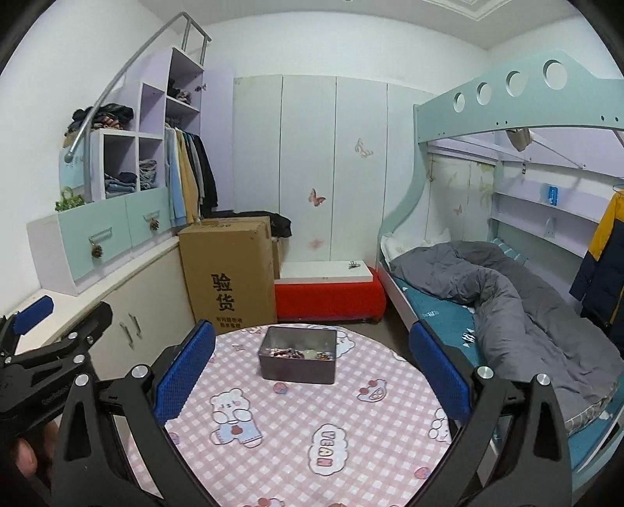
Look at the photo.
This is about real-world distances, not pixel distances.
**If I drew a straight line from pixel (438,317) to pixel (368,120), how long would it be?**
140 cm

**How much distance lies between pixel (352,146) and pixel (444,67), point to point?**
122 cm

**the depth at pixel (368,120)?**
155 cm

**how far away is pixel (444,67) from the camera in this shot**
136 cm

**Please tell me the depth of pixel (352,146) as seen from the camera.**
162 cm

